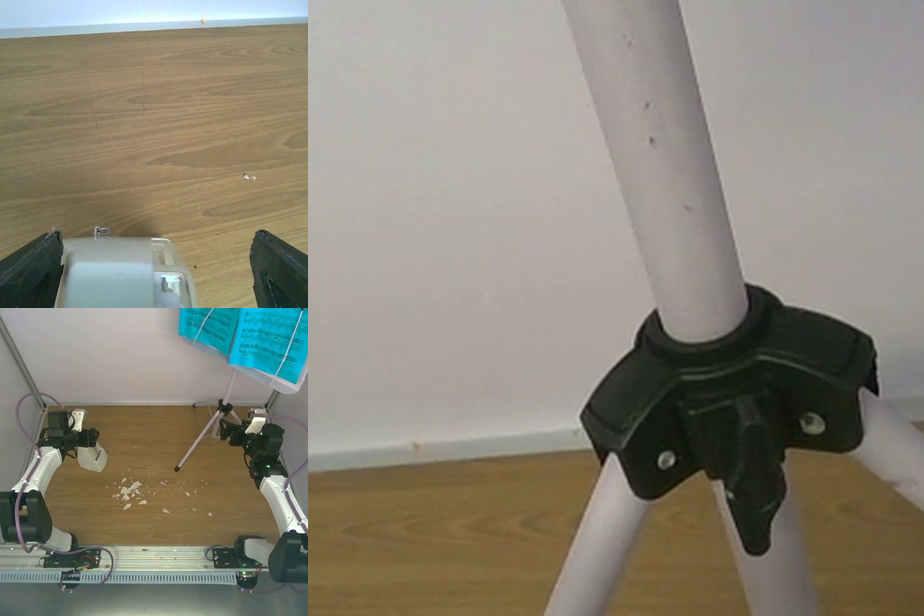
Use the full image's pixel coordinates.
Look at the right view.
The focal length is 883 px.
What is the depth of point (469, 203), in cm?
48.7
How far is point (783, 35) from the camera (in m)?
0.394
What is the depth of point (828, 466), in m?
0.482
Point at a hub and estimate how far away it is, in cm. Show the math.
Pixel: (735, 394)
Opposite edges: (632, 351), (820, 452)
Size in the image = √((820 − 632)² + (452 − 351)²) = 213 px
Real size ≈ 4.6 cm
Depth = focal length × real size / size in the image = 883 × 4.6 / 213 = 19.1 cm
